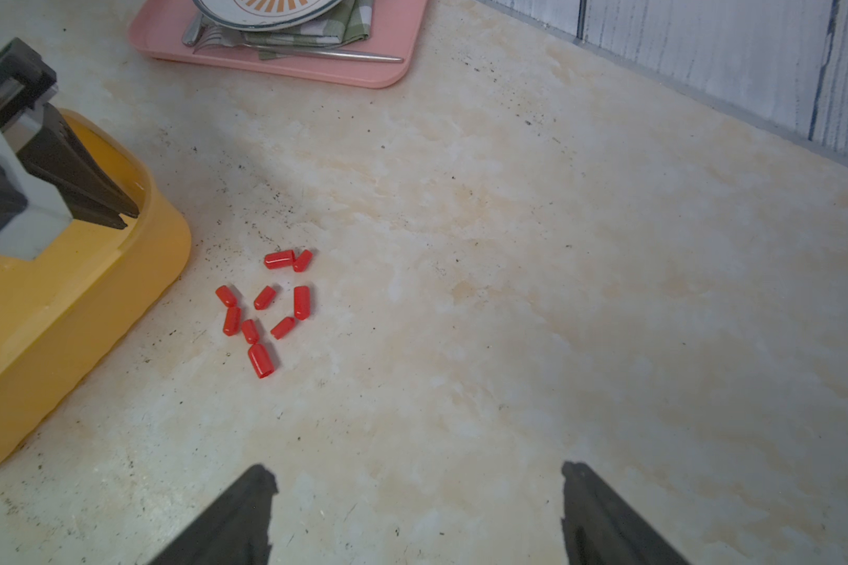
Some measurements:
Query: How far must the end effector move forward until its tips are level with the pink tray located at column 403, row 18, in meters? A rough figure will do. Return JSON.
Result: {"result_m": 0.39}
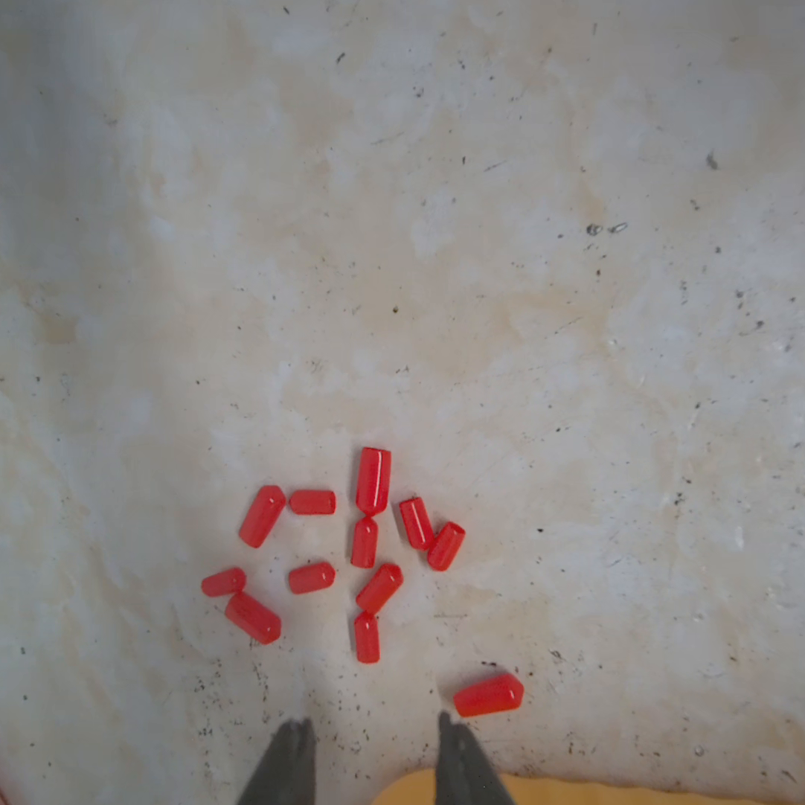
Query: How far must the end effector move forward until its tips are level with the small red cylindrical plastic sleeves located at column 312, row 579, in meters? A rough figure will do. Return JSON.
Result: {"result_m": 0.09}
